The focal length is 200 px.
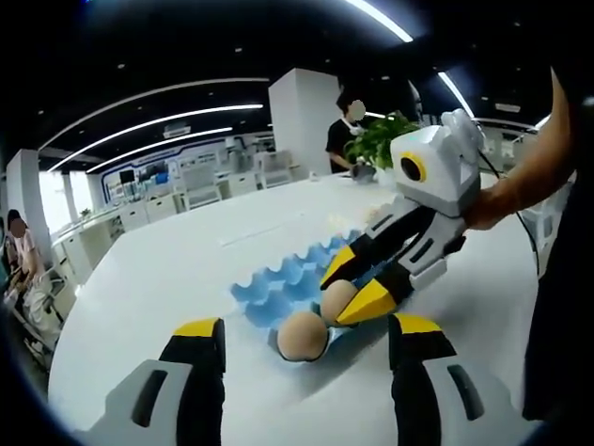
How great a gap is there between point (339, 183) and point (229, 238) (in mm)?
699

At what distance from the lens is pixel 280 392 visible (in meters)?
0.122

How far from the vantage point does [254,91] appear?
158.50 inches

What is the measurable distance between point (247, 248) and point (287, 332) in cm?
28.5

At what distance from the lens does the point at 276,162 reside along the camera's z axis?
290.9 centimetres

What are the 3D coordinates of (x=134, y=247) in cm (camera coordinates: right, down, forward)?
(-54.8, 8.1, 50.5)

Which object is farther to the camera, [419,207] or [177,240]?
[177,240]

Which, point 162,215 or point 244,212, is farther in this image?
point 162,215

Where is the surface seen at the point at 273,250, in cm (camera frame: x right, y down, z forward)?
(-4.5, 5.3, 38.2)

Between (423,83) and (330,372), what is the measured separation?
5.516 m

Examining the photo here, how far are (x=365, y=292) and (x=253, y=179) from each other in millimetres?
2741

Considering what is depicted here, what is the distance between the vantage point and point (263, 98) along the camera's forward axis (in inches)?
176.13

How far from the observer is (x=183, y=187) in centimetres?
215.9

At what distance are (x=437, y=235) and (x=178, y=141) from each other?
7.339 meters

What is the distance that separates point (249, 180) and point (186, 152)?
4825 millimetres

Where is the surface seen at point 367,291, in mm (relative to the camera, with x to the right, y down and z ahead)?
(55, 53, 144)

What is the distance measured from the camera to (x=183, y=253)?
421 millimetres

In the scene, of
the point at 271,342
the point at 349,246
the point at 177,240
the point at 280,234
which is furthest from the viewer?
the point at 177,240

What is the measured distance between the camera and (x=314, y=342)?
132 mm

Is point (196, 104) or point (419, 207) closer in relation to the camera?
point (419, 207)

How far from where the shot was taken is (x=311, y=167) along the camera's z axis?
3303 mm

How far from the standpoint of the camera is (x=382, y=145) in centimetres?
69.1

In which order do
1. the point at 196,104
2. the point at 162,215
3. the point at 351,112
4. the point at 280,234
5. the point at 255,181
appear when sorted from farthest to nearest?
the point at 196,104 > the point at 255,181 > the point at 162,215 > the point at 351,112 > the point at 280,234
